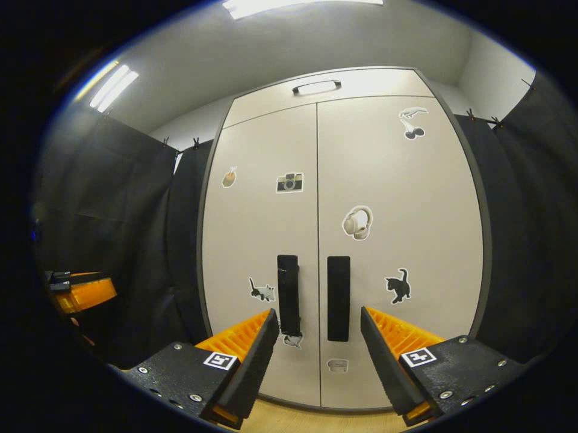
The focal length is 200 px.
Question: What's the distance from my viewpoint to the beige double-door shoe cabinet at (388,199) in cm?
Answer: 25.0 centimeters.

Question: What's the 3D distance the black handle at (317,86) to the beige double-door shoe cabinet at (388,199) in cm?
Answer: 33.4 centimeters.

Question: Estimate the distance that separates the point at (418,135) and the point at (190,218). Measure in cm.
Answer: 99.1 centimeters.

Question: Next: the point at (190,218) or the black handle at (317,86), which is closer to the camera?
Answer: The black handle at (317,86).

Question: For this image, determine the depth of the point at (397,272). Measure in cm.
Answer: 22.3 centimeters.

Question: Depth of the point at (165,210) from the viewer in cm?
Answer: 84.5 centimeters.

